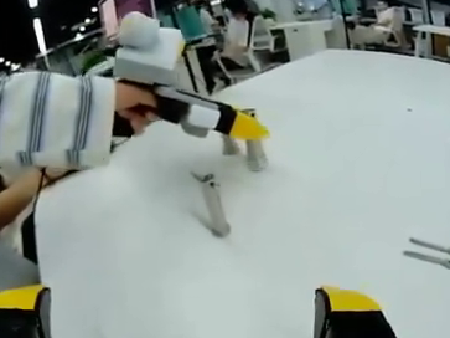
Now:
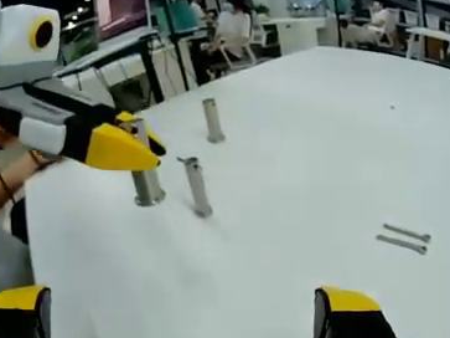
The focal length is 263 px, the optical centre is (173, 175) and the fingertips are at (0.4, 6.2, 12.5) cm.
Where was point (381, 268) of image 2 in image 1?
[408, 285]
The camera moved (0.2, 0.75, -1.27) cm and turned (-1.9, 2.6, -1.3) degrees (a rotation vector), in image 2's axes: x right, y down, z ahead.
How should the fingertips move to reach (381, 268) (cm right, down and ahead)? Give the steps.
In image 1: (408, 285)
Lens distortion: too large to triangulate
Depth ≈ 14.8 cm
Right of the camera ≈ 16.2 cm
Down from the camera ≈ 7.2 cm
From the fingertips = (right, down, depth) - fingertips = (16.2, 7.2, 14.8) - (0.4, 6.2, 12.5) = (15.8, 1.0, 2.3) cm
Between the fingers? no
